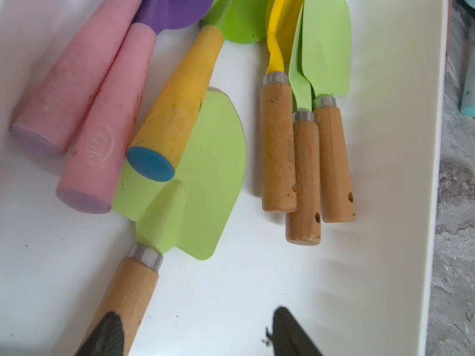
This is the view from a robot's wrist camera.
The lateral shift required before the jaws line up with the white storage box at (428, 204) is 14 cm to the right.
The forward distance from the fingertips along the gripper's axis to the light-green shovel at (184, 182) is 8 cm.
